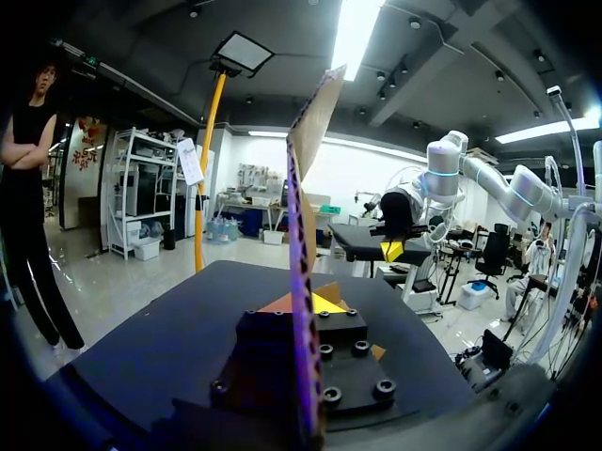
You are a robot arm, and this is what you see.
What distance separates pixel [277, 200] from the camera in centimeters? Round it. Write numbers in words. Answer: Four hundred seventy-one centimetres.
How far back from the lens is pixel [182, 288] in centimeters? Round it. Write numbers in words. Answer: Forty-six centimetres.
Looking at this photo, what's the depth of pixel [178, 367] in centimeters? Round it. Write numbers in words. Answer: Twenty centimetres.
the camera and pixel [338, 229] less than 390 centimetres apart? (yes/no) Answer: Yes.
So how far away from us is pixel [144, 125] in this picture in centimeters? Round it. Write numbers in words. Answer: Three hundred eighteen centimetres.
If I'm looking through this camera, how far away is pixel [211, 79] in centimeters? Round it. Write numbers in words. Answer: Three hundred one centimetres.
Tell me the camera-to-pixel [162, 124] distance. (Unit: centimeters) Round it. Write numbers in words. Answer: Three hundred sixty-one centimetres.
